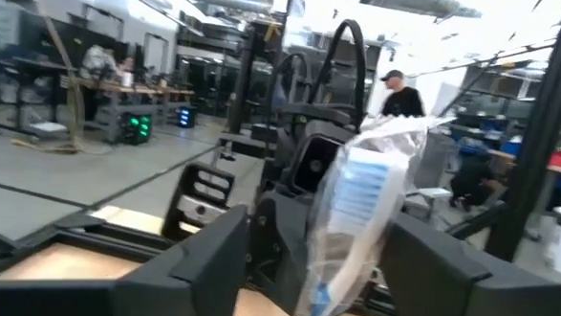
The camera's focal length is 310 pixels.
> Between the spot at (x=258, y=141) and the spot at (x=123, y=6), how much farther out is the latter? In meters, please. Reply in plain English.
I'd say 3.71 metres.
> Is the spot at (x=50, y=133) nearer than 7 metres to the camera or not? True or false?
true
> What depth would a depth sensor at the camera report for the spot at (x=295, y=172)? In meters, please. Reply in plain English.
Close to 0.22 metres.
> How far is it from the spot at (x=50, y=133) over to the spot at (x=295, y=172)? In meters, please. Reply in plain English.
Close to 4.53 metres.
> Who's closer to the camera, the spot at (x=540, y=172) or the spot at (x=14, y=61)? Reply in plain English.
Pretty sure it's the spot at (x=540, y=172).
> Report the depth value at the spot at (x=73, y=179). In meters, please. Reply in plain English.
That's 2.88 metres.
